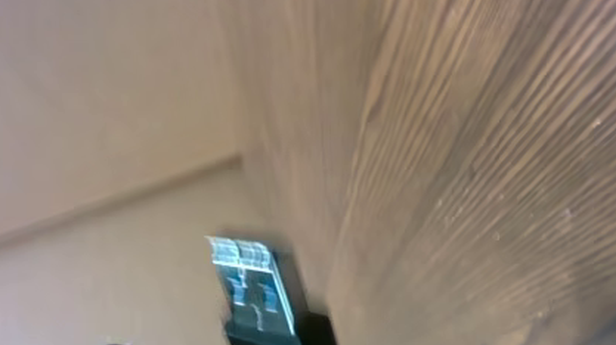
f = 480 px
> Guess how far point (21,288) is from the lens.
938 millimeters.
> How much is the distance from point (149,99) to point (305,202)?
320 millimeters.
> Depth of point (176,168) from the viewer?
953 millimeters.
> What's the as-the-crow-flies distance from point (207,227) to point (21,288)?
353 millimeters.
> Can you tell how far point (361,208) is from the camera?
410 millimeters.
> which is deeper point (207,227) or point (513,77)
Point (207,227).
